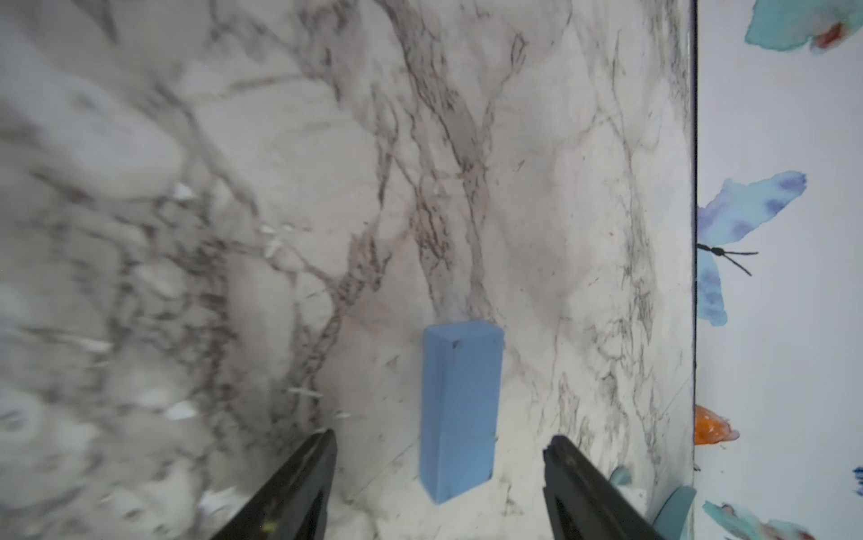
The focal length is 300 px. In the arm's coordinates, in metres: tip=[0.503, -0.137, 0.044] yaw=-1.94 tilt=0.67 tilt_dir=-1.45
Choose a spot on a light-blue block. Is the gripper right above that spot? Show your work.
Light-blue block: pixel (463, 364)
Spot straight below the gripper: (398, 407)
Gap right in the picture: about 0.017 m
Gap up in the picture: about 0.018 m
Picture right, in the arm's axes = (cos(yaw), sin(yaw)) = (cos(-1.94), sin(-1.94)) = (-0.361, -0.933)
Picture up, in the arm's axes = (-sin(yaw), cos(yaw)) = (0.933, -0.361)
Move = gap right * picture right + gap up * picture up = 0.017 * (-0.361, -0.933) + 0.018 * (0.933, -0.361) = (0.011, -0.022) m
New position = tip + move = (0.503, -0.137) + (0.011, -0.022) = (0.514, -0.159) m
Length of the move = sqrt(0.011^2 + (-0.022)^2) = 0.025 m
Lined up (within 0.02 m)? 0.025 >= 0.02, so no
